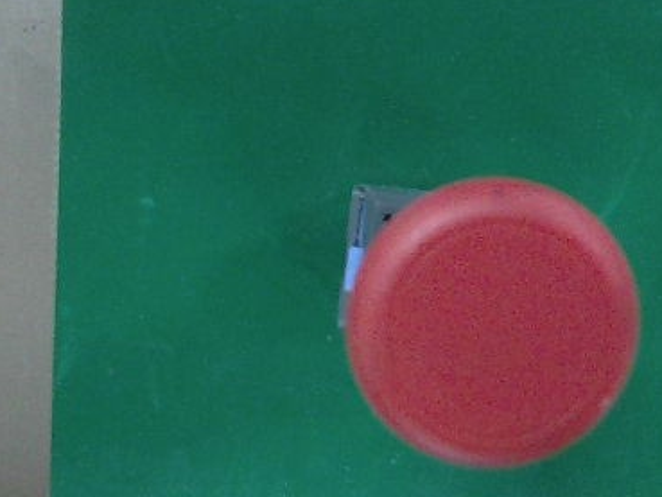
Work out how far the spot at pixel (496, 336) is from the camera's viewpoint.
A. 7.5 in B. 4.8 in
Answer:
B. 4.8 in
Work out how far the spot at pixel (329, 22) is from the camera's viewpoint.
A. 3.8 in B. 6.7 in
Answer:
B. 6.7 in
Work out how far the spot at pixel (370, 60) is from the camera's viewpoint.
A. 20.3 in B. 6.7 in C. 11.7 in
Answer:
B. 6.7 in
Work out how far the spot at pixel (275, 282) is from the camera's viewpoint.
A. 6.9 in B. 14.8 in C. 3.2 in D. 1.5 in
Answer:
A. 6.9 in
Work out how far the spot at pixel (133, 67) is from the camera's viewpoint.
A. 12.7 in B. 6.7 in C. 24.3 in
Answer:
B. 6.7 in
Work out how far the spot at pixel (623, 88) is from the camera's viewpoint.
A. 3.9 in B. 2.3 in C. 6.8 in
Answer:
C. 6.8 in
